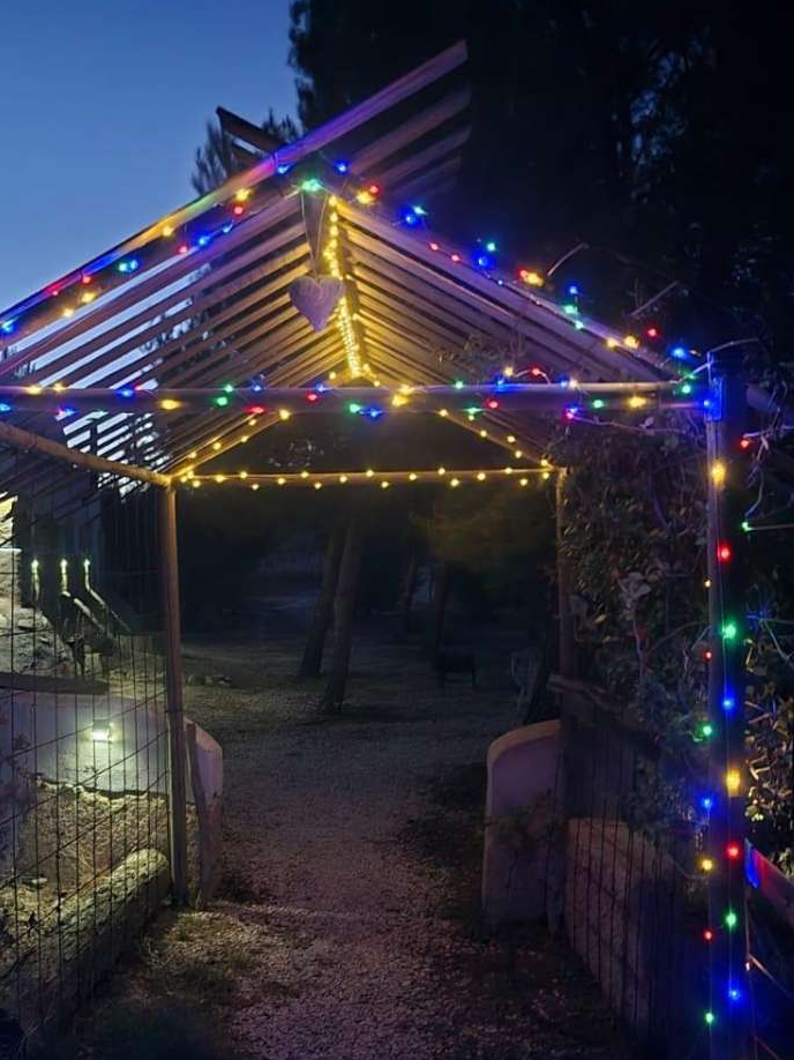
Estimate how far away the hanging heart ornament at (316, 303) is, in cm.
398.0
